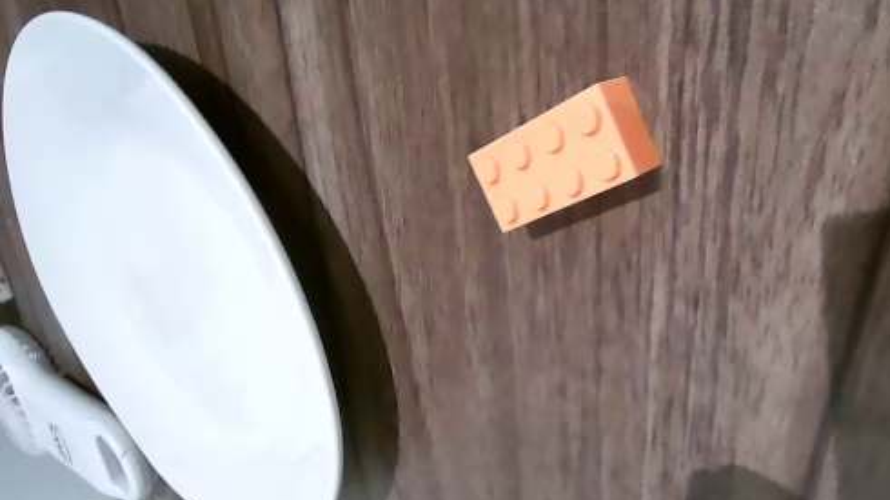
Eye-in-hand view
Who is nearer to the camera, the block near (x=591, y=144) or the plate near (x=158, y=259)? The block
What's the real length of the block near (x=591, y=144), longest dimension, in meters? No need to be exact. ~0.03 m
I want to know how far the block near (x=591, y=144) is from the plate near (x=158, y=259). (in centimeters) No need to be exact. ~20 cm
